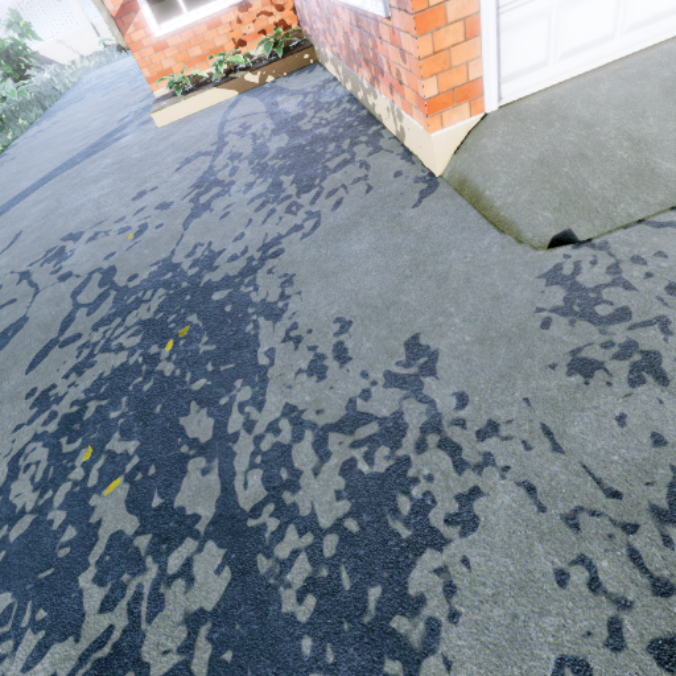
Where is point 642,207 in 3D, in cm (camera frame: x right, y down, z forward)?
(173, -74, 243)

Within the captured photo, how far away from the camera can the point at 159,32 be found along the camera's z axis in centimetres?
694

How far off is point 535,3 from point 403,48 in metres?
0.88

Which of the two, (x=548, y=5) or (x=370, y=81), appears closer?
(x=548, y=5)

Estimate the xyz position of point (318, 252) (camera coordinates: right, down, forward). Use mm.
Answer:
(-145, -632, 3109)

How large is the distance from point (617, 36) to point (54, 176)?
25.5 ft

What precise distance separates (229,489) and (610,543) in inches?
60.1

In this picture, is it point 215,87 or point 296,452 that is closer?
point 296,452

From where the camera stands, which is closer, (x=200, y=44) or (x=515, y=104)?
(x=515, y=104)

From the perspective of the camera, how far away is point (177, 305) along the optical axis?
10.4 ft

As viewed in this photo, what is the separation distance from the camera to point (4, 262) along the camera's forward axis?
16.0 ft

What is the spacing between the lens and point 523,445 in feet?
5.73

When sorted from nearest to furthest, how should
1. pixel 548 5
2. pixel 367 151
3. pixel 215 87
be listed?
1. pixel 548 5
2. pixel 367 151
3. pixel 215 87

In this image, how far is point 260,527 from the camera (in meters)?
1.83

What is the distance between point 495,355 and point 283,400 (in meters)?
1.10

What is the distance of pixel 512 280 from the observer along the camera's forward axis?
2.37 m

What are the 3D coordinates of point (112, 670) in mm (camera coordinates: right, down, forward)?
(-856, 1259, 1616)

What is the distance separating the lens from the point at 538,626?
136cm

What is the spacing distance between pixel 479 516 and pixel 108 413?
2.18 m

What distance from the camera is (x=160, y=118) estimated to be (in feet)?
22.8

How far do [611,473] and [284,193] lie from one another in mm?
3365

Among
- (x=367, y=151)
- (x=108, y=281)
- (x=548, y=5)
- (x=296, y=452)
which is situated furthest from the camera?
(x=367, y=151)

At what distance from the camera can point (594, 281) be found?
2.20 m
